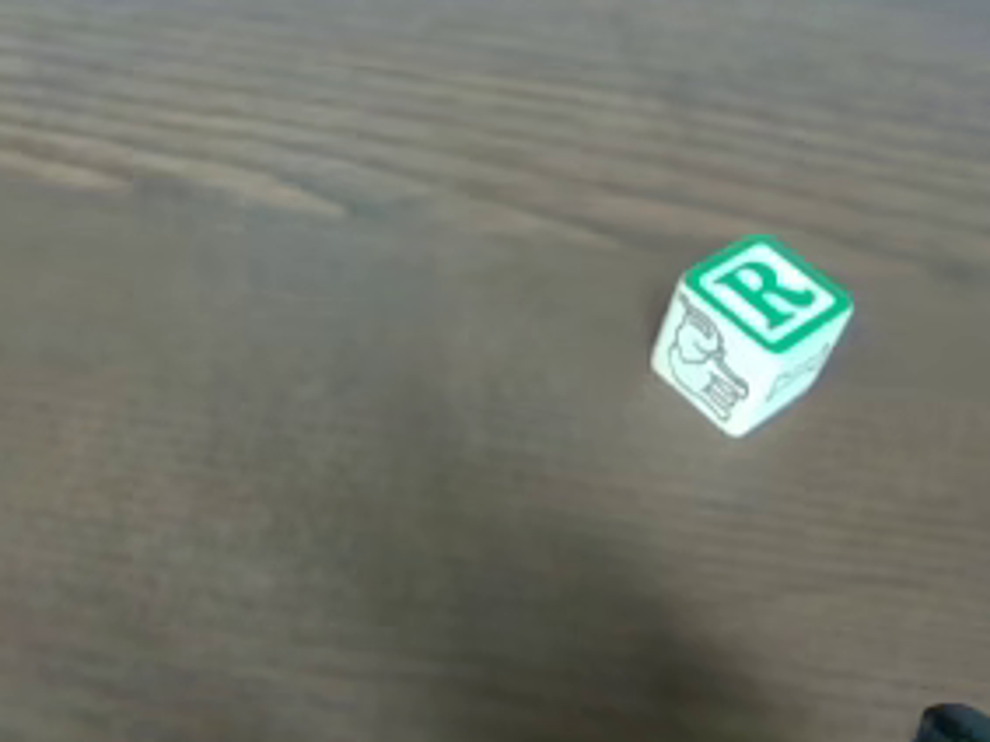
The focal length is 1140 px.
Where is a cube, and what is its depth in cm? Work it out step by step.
Position in the image: (757, 313)
Opposite edges: (692, 400), (802, 260)
Size in pixels = sqrt((802 - 692)^2 + (400 - 260)^2) = 178 px
Actual size: about 4.1 cm
Distance from the camera = focal length * actual size / size in pixels = 1140 * 4.1 / 178 = 26.3 cm
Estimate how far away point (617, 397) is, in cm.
27.7
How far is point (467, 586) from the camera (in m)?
0.242
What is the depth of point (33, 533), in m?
0.246
